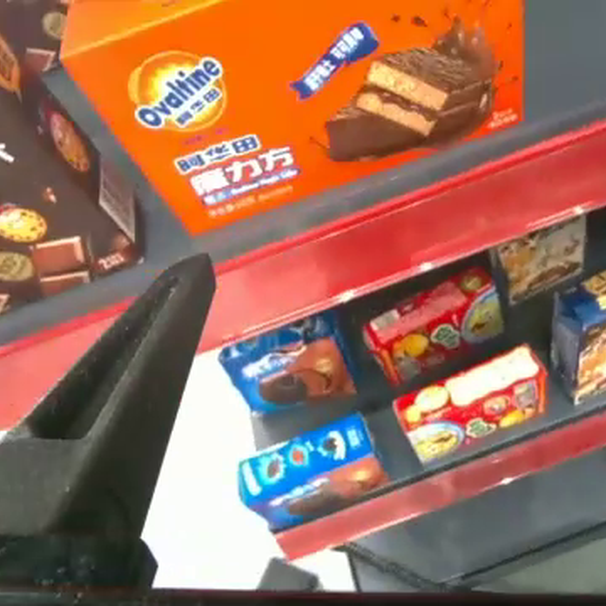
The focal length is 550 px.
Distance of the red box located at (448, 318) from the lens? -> 60.7 centimeters
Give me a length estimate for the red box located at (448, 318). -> 15.1 centimeters
